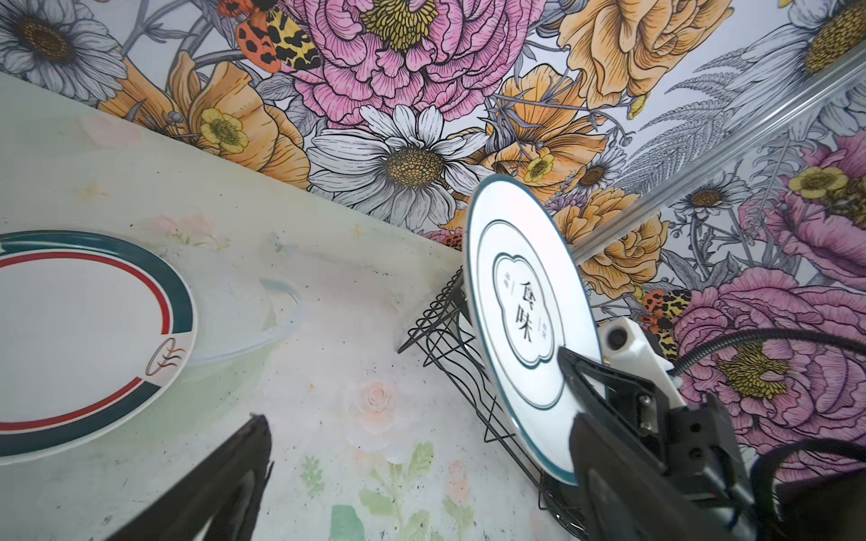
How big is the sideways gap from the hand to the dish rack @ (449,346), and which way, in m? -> Right: 0.053 m.
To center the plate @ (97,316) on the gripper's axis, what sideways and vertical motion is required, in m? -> Left: 0.289 m / down: 0.078 m.
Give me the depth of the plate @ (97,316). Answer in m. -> ~0.274 m.
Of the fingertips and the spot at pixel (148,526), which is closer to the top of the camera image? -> The fingertips.
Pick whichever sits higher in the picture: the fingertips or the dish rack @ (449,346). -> The dish rack @ (449,346).
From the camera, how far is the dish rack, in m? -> ~0.531 m.
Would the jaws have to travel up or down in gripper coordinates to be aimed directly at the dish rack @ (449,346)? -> Down.
